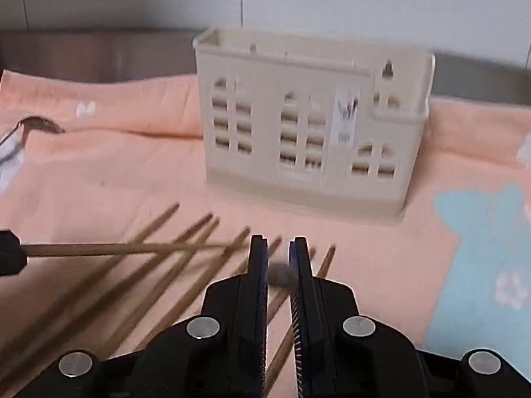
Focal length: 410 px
Q1. Can you tell whether the cream slotted holder @ (x=308, y=121) is broader than 30cm? Write 1 for yes and 0 for no.
A1. 0

